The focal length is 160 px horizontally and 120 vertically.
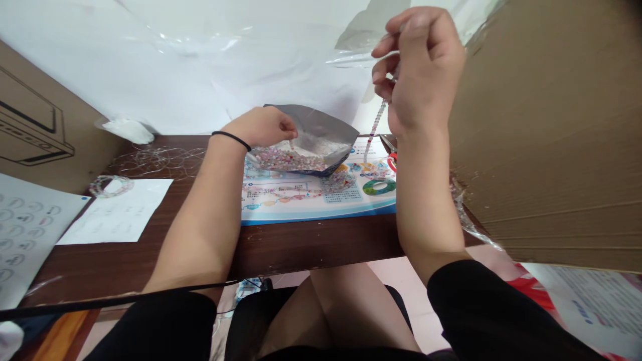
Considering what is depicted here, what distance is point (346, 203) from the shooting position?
1.054 ft

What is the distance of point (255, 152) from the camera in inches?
14.26

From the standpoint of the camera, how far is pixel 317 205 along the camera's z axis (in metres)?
0.314

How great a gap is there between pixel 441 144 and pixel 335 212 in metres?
0.217

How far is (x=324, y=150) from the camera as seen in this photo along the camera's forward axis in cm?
38.4

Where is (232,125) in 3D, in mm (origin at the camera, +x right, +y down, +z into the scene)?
(-101, -86, 187)

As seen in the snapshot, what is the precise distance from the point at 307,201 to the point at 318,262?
0.449 feet

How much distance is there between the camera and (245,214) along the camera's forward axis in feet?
0.950

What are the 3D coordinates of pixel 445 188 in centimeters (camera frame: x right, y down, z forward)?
(14.9, 1.1, 18.8)

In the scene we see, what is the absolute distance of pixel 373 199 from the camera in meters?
0.331

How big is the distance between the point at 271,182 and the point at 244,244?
154 millimetres

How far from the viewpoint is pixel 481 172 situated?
0.304 meters

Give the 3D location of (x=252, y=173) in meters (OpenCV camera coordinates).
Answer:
(-0.142, -0.023, 0.344)

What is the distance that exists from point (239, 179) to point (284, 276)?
2.873 ft

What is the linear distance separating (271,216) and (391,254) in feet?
0.745

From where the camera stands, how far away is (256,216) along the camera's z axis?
0.290m

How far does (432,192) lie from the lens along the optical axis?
18.7cm

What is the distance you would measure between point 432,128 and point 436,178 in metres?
0.074
